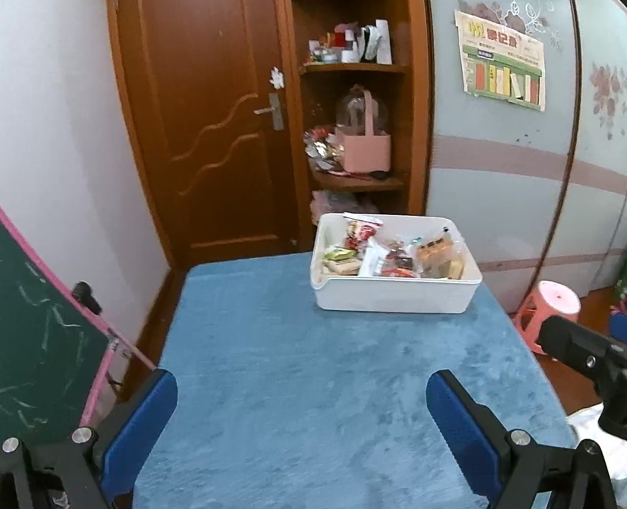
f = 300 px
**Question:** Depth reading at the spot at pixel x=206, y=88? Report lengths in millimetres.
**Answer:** 1249

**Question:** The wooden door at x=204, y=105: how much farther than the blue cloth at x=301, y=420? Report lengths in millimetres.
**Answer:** 924

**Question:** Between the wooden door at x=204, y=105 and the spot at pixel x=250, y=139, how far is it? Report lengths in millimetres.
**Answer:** 307

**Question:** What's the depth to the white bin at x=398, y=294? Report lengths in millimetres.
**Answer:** 508

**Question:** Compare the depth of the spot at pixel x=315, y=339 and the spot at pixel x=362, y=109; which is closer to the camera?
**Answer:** spot at pixel x=315, y=339

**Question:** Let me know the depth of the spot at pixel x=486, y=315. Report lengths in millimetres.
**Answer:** 514

